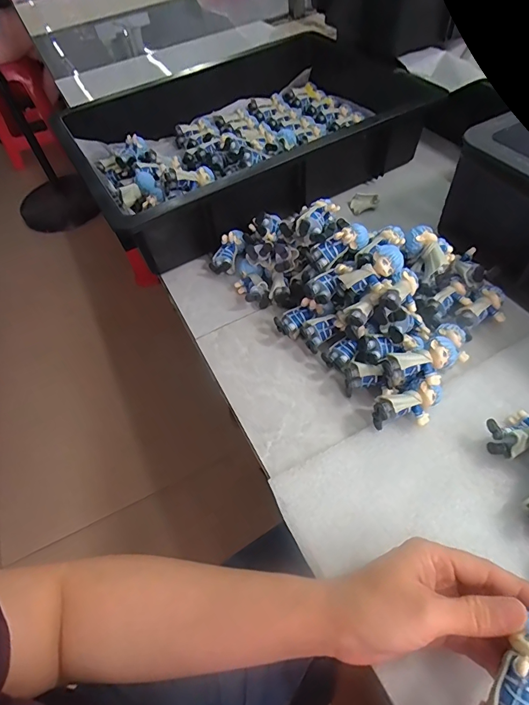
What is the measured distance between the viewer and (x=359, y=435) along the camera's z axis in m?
0.349

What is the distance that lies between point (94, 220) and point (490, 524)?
2084mm

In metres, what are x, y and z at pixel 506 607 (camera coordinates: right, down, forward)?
(0.132, 0.139, 0.220)

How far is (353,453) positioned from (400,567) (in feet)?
0.355

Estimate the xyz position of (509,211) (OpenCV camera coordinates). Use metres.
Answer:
(0.237, -0.136, 0.388)

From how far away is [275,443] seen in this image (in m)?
0.354

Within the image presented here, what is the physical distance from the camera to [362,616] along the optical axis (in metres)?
0.227

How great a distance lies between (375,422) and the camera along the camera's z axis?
1.141ft

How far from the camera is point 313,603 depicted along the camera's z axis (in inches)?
9.51

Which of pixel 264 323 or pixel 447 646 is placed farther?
pixel 264 323

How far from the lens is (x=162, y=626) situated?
0.850 feet

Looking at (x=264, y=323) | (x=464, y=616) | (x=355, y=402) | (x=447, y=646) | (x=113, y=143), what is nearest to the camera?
(x=464, y=616)

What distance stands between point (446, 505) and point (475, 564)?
69 mm

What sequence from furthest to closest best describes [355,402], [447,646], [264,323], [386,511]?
1. [264,323]
2. [355,402]
3. [386,511]
4. [447,646]

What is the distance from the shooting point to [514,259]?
402mm

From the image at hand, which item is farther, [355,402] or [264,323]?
[264,323]

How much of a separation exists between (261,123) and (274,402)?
49.1cm

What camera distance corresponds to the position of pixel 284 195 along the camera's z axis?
1.629 feet

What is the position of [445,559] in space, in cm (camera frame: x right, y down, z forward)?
(10.9, 12.5, 24.4)

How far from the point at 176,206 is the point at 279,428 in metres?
0.248

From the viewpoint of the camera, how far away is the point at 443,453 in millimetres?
334

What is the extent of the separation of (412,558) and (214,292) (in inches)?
13.21

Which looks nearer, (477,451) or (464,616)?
(464,616)
